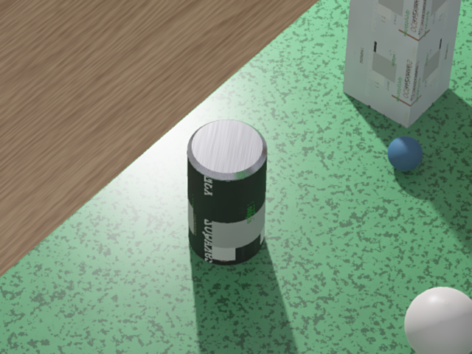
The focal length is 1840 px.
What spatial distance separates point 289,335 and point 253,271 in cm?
7.3

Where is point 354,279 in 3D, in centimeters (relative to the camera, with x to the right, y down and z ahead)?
(10.1, 8.8, 156.7)

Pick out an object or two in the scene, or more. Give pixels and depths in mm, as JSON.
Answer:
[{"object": "ball", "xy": [439, 322], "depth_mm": 1469}]

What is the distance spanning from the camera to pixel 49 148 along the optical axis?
2.759 m

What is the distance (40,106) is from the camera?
9.231 feet

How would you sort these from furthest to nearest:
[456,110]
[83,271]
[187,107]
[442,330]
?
1. [187,107]
2. [456,110]
3. [83,271]
4. [442,330]

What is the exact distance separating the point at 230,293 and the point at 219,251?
3.7 cm

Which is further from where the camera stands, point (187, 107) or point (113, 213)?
point (187, 107)

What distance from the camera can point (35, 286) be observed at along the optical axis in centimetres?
156.0

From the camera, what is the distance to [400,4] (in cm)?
157.7

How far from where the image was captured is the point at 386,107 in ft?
5.510

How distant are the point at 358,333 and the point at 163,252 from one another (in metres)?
0.185

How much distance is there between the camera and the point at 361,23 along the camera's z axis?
1.628 meters

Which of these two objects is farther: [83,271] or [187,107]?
[187,107]

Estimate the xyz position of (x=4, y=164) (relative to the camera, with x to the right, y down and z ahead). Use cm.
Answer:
(-34.4, -1.9, 273.8)

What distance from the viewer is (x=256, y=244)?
5.141 feet

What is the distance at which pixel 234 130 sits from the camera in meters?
1.513

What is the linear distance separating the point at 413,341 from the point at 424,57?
27.6cm
